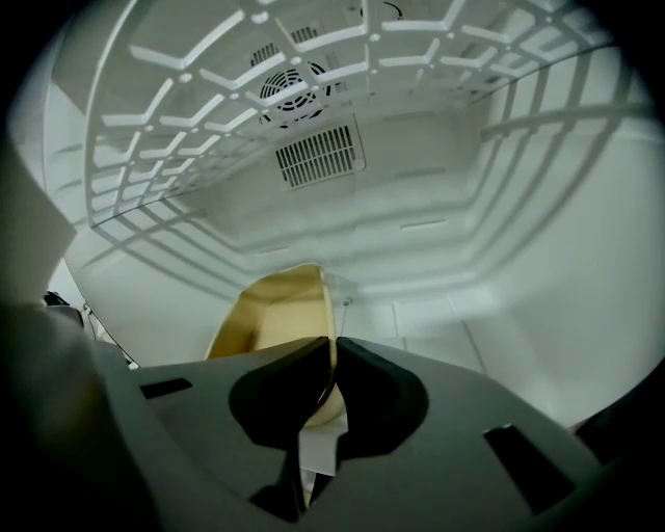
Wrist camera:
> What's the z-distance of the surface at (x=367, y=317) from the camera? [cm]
18.8
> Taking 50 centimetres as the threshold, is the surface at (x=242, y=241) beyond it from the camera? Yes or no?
no
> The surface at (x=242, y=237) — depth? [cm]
22.8
